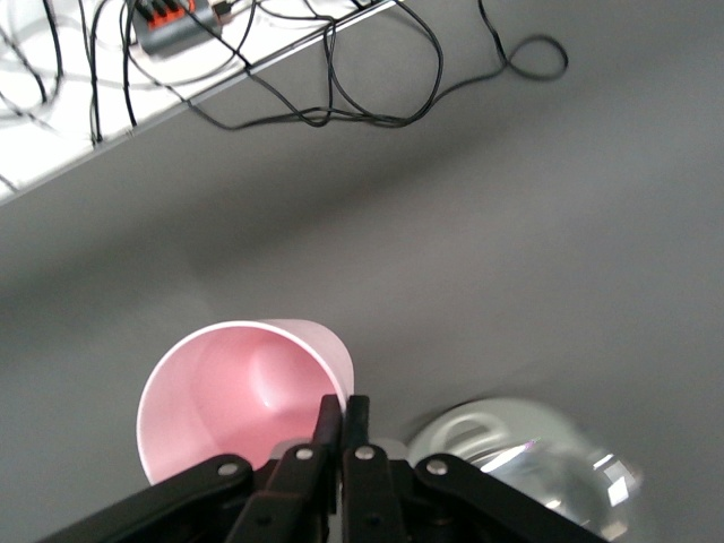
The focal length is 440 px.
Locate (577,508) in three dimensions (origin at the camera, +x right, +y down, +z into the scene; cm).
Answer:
(22.4, 24.8, 45.7)

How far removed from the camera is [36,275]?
53.9 cm

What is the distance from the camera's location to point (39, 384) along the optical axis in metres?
0.550

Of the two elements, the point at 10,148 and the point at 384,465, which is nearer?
the point at 384,465

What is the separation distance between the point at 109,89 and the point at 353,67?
29.6 cm

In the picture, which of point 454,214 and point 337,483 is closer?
point 337,483

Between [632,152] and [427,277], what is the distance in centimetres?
28.8

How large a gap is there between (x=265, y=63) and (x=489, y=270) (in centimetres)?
36.6

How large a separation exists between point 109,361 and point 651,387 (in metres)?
0.679

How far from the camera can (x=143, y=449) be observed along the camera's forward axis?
0.148 metres

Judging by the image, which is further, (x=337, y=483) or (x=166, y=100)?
(x=166, y=100)

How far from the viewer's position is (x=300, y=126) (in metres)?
0.523

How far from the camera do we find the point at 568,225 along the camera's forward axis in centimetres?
52.8

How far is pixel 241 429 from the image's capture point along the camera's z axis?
19.0 centimetres

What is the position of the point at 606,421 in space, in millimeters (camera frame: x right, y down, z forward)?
(303, 186, 545)

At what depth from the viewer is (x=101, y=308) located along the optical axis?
0.542m

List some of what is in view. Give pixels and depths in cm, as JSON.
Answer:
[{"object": "cup", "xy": [233, 395], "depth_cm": 19.3}]

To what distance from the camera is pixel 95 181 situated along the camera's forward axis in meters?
0.530
